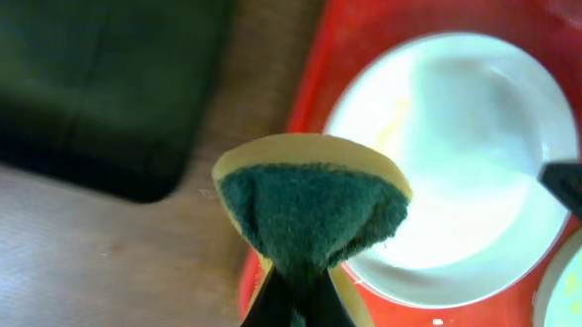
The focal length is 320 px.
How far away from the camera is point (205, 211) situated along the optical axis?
0.736ft

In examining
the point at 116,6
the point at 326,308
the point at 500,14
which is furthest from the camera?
the point at 500,14

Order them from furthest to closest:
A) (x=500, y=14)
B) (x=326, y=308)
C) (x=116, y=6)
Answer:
(x=500, y=14), (x=116, y=6), (x=326, y=308)

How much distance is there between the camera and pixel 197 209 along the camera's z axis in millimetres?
224

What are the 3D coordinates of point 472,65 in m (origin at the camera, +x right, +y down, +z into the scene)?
(0.130, -0.070, 0.223)

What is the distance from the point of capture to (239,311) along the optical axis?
0.24 m

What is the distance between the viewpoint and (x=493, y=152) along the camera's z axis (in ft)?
0.77

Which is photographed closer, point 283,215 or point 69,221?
point 283,215

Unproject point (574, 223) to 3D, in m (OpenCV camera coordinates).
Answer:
(0.233, 0.049, 0.252)

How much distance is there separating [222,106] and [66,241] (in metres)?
0.14

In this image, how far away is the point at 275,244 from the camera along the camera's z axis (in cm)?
7.8

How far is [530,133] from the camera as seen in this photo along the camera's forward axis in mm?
235

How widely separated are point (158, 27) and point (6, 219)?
0.16 meters

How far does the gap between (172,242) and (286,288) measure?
0.17 metres

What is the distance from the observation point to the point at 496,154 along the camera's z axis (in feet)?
0.77

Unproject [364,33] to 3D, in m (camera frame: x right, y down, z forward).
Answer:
(0.050, -0.089, 0.216)

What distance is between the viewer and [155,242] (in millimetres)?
224

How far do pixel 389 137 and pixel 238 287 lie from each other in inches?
6.02

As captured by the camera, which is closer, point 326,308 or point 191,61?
point 326,308

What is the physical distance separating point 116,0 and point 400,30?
0.606ft

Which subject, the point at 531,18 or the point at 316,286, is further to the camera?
the point at 531,18

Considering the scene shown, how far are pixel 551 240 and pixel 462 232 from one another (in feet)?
0.24

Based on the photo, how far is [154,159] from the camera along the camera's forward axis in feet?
0.71
